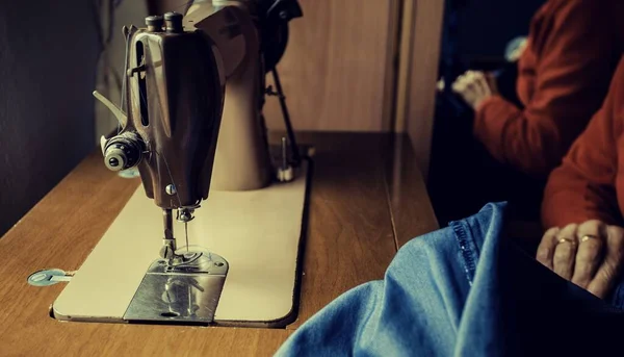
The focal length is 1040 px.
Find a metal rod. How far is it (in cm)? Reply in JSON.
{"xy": [286, 117], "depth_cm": 103.5}
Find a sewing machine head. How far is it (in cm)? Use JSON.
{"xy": [171, 112], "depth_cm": 75.5}
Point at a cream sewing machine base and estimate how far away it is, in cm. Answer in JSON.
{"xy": [216, 231], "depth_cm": 87.8}
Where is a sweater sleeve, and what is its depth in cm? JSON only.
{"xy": [588, 171], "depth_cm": 113.9}
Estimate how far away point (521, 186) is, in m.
1.43
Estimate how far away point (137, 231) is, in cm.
87.3
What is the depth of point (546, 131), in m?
1.33
